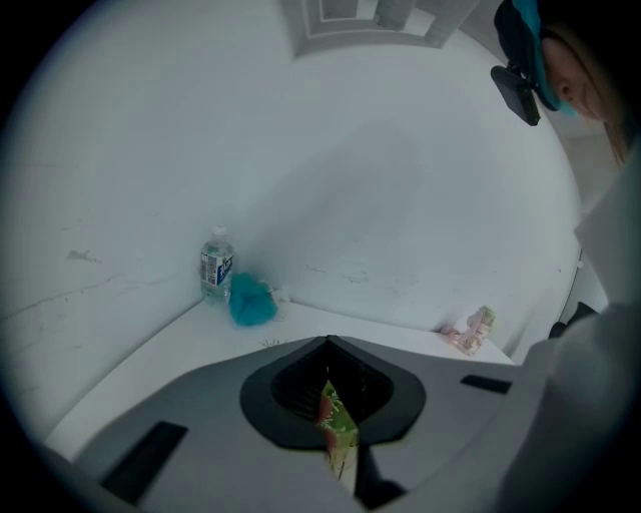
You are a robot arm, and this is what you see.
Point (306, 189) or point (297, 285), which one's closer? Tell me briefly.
Point (306, 189), by the look of it.

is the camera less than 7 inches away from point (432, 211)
No.

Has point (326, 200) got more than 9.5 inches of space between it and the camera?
Yes.

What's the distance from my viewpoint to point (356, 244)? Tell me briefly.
Around 16.9 inches.

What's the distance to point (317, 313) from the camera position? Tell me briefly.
About 17.7 inches from the camera.

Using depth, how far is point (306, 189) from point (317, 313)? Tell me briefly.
Somewhere around 14.3 inches.

